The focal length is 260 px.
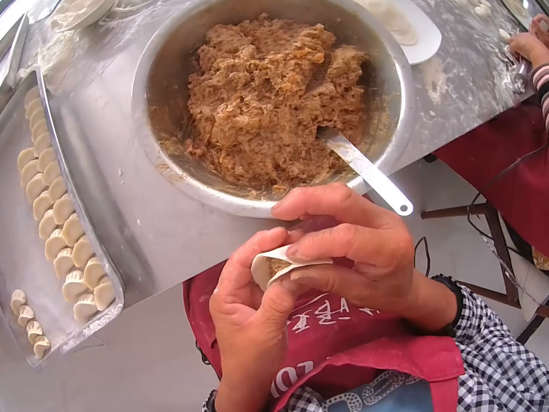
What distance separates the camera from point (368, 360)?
6.32 inches

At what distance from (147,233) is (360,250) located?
0.865 feet

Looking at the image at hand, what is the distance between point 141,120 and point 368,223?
0.22m

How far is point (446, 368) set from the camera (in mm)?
149

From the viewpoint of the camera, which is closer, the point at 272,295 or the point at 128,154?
the point at 272,295

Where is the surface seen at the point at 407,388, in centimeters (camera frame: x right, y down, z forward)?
(12.3, 15.8, 16.9)

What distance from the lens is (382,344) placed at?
0.18 metres

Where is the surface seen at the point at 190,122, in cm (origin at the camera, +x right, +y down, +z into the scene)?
(-9.9, -10.2, 29.4)

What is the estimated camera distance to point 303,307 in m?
0.30

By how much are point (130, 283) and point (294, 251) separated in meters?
0.26

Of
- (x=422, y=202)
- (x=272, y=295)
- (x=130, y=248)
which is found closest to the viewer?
(x=272, y=295)

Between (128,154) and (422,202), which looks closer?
(128,154)

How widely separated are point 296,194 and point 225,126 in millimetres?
120

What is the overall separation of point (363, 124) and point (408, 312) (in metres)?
0.21

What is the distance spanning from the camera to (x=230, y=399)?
0.17 meters

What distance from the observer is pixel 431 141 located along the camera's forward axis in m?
0.30

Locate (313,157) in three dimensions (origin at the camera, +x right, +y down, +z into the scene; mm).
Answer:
(45, -55, 292)

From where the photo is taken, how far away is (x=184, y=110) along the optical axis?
0.29 m

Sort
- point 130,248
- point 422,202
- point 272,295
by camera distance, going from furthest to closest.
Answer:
point 422,202 > point 130,248 > point 272,295

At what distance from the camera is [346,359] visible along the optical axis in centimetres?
16.6

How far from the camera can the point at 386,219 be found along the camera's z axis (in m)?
0.16

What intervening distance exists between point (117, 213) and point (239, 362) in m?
0.26
